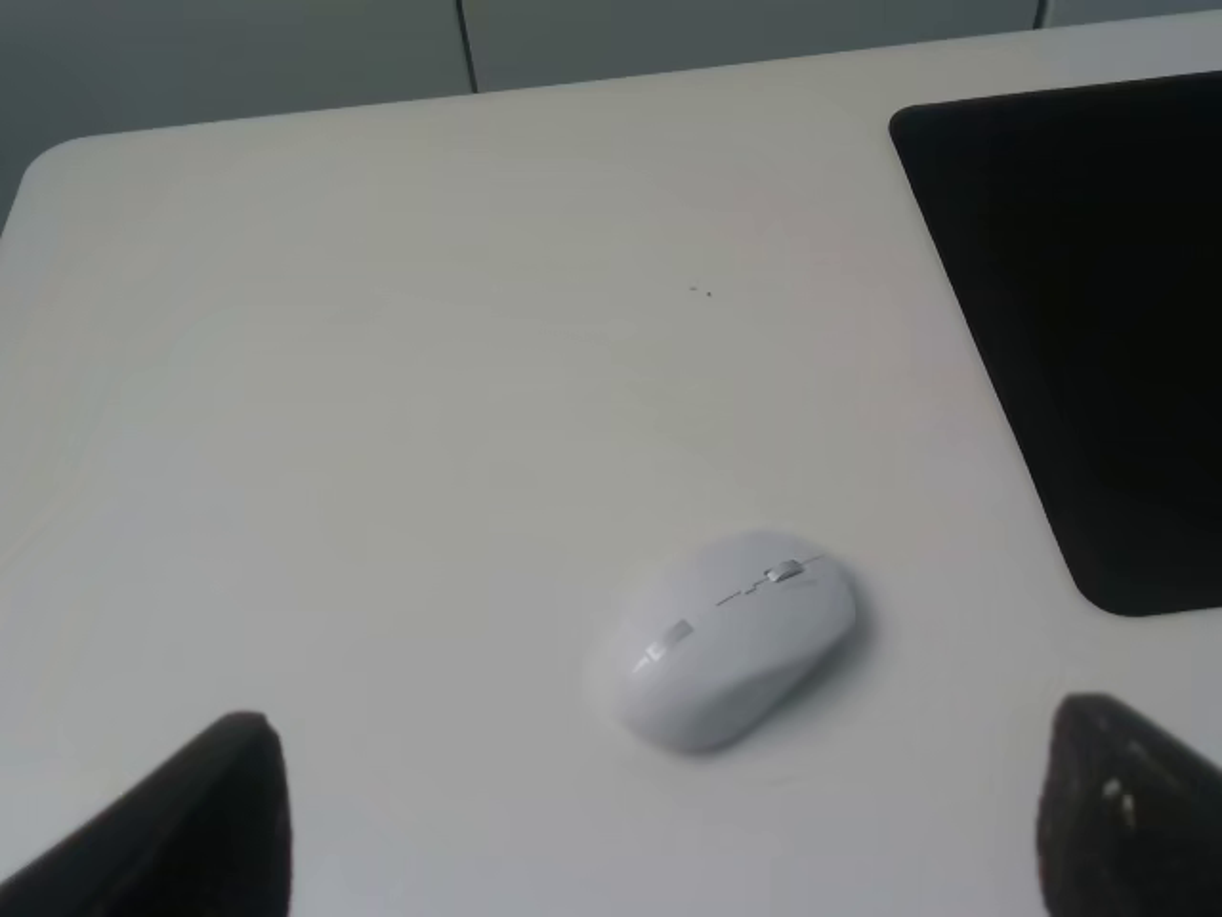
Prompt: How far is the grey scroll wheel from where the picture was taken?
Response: 0.418 m.

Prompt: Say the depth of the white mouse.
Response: 0.400 m.

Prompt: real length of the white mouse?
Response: 0.100 m.

